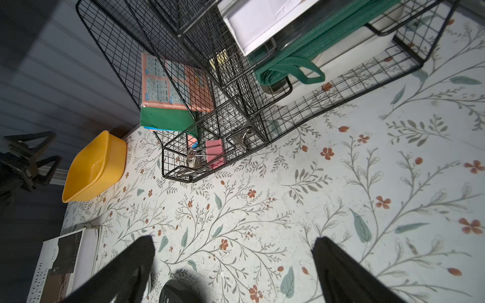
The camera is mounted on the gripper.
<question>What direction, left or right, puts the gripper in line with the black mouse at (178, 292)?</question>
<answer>left</answer>
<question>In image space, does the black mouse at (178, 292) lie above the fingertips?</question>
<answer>no</answer>
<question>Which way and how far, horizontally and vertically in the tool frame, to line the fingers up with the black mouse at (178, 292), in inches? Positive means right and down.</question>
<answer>(-3.5, 8.6)</answer>
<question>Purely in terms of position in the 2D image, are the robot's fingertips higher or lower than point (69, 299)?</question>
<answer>higher</answer>
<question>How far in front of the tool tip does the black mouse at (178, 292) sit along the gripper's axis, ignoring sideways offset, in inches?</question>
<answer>3.2</answer>
